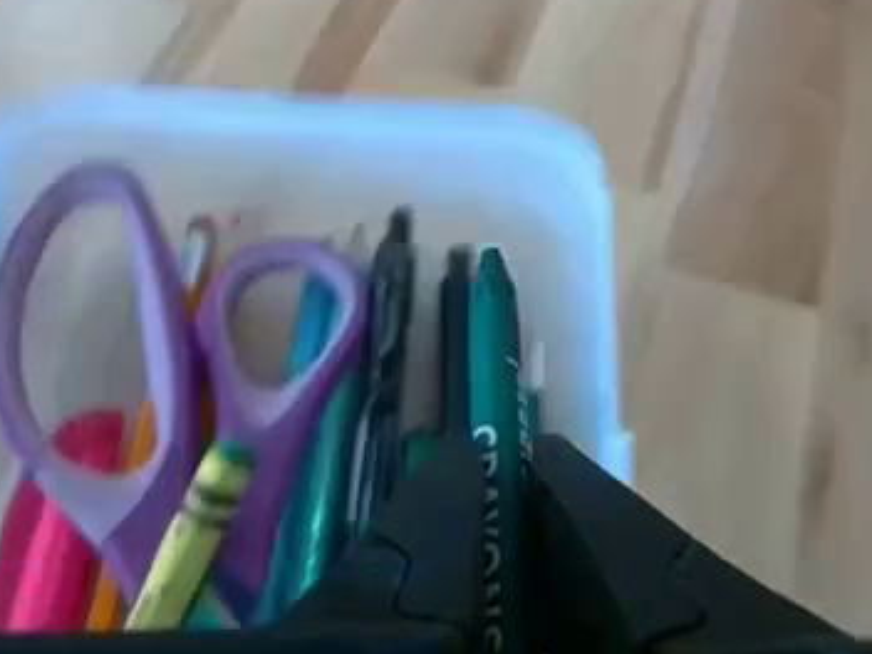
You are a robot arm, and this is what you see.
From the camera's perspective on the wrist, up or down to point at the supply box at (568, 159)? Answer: up
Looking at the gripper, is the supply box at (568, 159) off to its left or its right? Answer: right
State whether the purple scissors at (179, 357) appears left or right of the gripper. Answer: left
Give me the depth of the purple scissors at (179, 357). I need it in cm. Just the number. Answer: 16.1
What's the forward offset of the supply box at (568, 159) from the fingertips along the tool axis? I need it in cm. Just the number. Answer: 12.3
